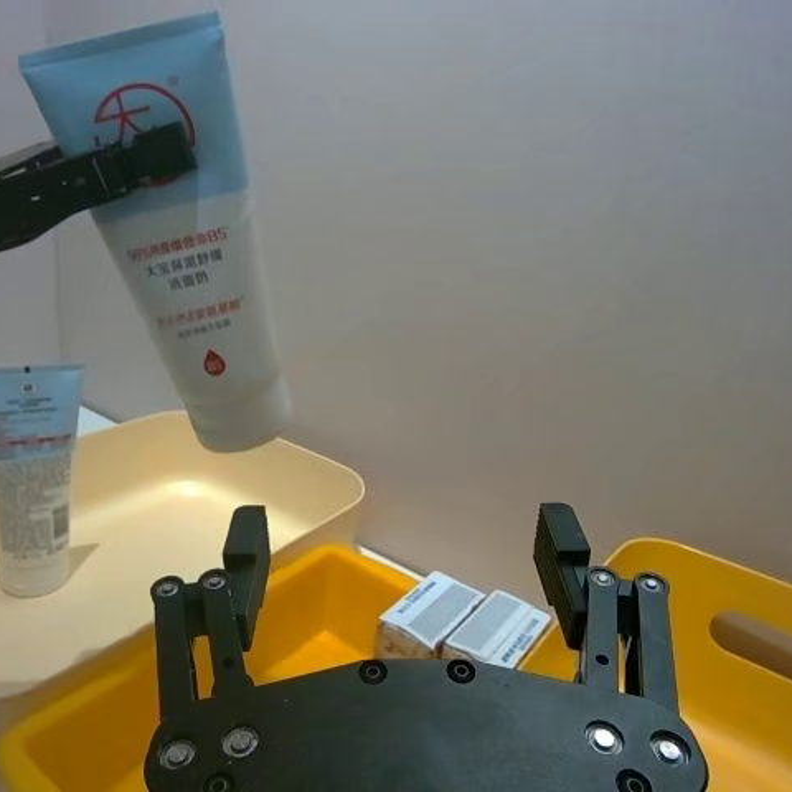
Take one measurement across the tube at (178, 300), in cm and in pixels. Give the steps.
True size: about 17.3 cm
Edge pixels: (118, 33), (212, 450)
Size in the image = sqrt((212 - 118)^2 + (450 - 33)^2) = 427 px
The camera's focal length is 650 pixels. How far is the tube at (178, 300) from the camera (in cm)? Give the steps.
Distance = focal length * true size / size in the image = 650 * 17.3 / 427 = 26.3 cm
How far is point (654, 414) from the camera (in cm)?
42.5
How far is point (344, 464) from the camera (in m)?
0.599
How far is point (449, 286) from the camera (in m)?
0.495
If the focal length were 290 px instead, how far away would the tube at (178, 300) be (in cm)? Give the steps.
Distance = focal length * true size / size in the image = 290 * 17.3 / 427 = 11.7 cm
